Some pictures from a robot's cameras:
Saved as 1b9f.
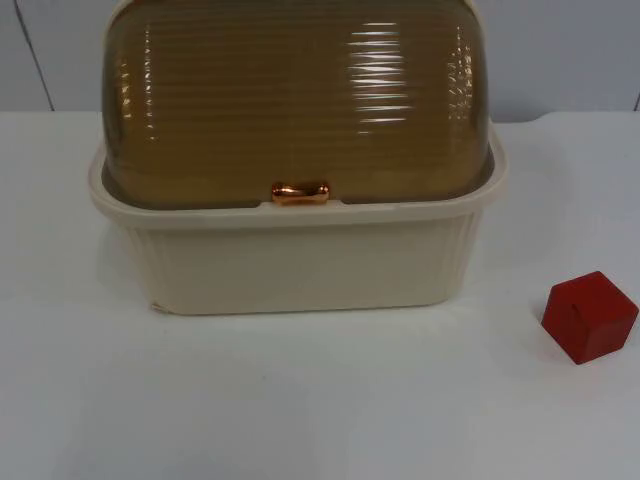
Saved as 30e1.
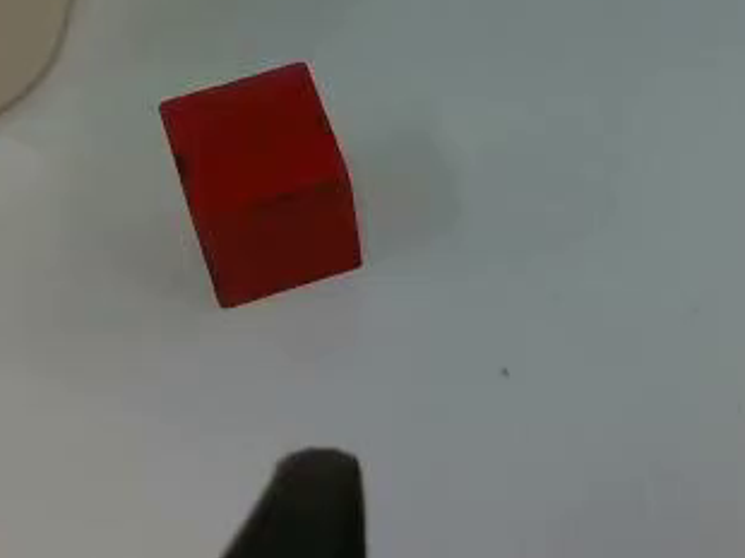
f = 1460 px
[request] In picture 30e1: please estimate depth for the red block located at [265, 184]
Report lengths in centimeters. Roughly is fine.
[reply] 44
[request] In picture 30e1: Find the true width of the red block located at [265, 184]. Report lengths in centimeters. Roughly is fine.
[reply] 5
